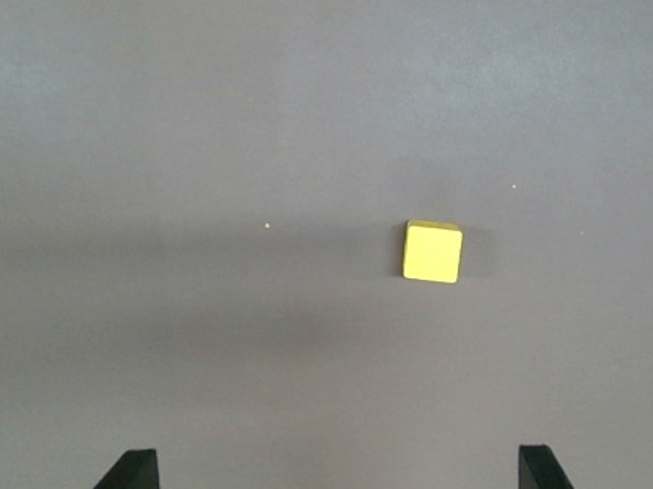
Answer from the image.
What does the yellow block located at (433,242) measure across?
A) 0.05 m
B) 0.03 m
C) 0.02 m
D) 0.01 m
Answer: A)
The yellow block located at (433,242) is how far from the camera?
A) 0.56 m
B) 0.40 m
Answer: A)
